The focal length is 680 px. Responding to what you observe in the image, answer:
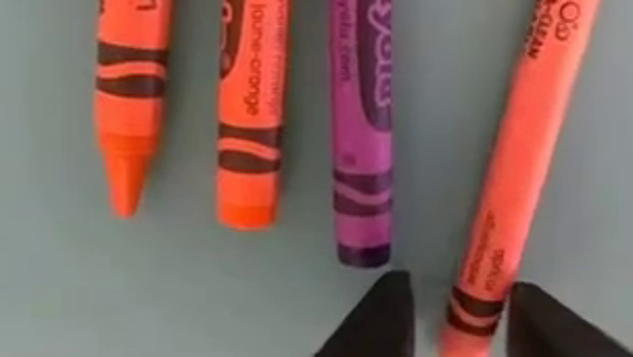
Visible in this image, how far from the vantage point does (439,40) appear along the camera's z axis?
9.3cm

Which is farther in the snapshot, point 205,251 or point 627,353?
point 205,251

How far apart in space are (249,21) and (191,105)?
0.015 m

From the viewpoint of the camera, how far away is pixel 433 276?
4.13 inches

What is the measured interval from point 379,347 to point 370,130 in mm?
29

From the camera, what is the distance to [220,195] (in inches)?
3.71

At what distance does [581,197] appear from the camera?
0.102 m

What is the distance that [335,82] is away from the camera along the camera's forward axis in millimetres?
91

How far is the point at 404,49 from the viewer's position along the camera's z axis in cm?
9.3

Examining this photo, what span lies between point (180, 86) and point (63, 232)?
0.026 m

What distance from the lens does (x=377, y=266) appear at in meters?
0.100

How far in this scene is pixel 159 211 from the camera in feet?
0.324

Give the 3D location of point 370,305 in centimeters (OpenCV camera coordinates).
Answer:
(0.8, 1.8, 9.3)

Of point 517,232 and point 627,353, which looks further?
point 517,232

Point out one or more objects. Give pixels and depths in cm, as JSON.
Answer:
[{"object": "purple crayon", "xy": [362, 38], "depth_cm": 8.8}]

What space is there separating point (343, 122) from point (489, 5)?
0.085ft

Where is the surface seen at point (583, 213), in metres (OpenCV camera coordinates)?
(0.042, 0.006, 0.103)
